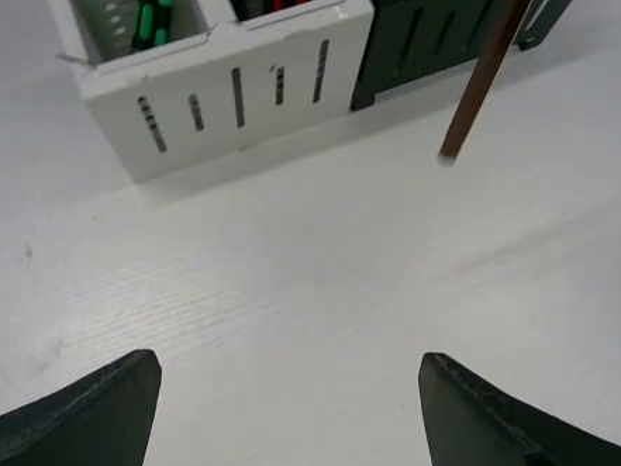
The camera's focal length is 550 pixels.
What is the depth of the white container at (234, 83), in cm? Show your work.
Actual size ≈ 19.6 cm
Edges: (72, 66), (359, 66)
Size in pixels = 359 − 72 = 287 px
Depth = focal length × actual size / size in pixels = 550 × 19.6 / 287 = 37.6 cm
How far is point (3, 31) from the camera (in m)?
0.466
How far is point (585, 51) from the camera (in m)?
0.497
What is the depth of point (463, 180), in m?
0.463
